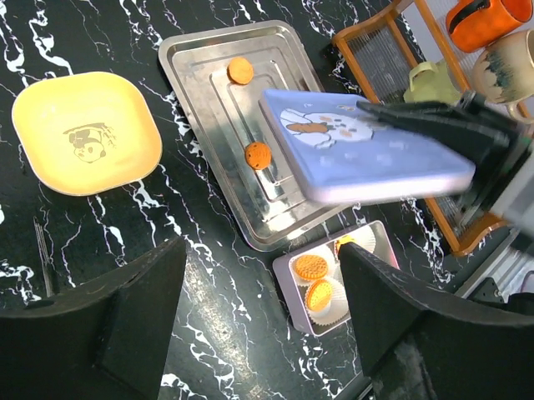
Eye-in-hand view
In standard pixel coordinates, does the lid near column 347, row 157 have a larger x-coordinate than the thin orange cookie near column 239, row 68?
yes
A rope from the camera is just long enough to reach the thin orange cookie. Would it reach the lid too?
yes
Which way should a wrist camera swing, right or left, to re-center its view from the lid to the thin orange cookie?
left
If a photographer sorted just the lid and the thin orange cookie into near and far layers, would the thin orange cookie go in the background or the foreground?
the background
